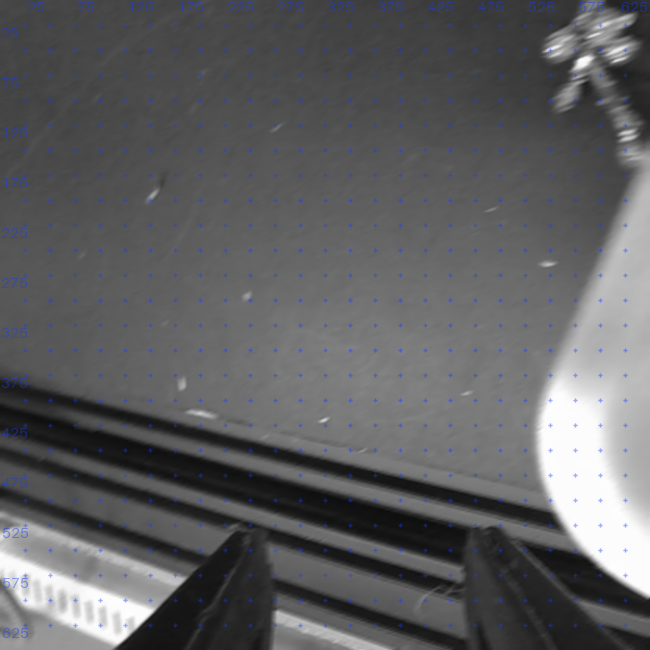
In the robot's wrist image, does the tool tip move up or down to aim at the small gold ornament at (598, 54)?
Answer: up
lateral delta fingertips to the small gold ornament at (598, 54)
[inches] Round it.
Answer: right 3 in
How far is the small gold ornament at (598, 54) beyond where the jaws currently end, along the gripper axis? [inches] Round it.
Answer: 6 in
